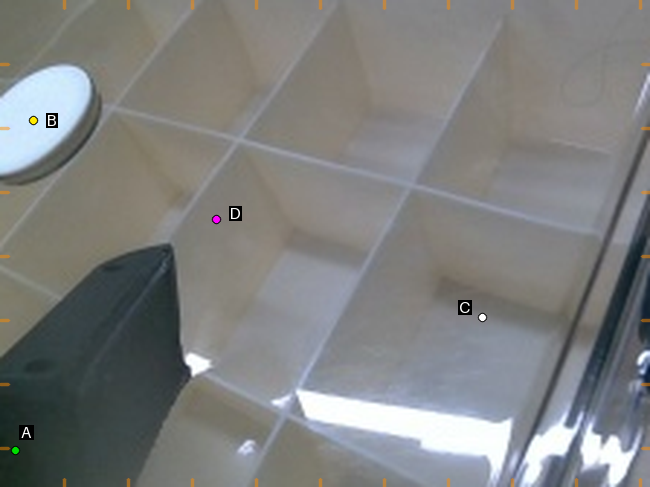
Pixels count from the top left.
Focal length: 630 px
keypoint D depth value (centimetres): 18.7
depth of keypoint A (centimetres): 6.8
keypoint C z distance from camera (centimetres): 18.4
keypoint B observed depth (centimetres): 16.7
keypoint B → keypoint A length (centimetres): 12.0
